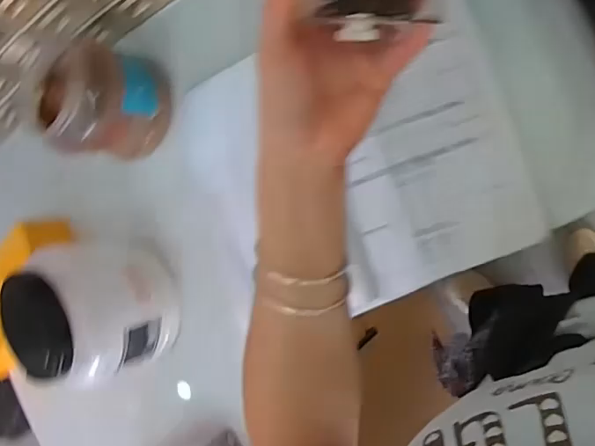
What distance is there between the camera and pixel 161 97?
659 millimetres

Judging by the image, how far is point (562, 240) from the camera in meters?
1.189

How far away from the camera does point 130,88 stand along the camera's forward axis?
0.612 meters

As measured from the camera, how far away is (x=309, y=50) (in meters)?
0.312

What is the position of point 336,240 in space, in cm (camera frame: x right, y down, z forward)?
(2.4, 1.0, 32.6)

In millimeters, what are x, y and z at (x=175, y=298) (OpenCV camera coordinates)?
(-162, 97, 687)

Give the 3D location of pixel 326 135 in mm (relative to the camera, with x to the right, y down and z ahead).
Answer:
(17, -51, 314)

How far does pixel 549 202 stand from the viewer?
0.492m

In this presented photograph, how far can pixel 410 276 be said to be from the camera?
556 mm

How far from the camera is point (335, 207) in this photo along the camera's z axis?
32.3 centimetres

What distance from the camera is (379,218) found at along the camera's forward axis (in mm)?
562

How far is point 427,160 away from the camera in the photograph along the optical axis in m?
0.540
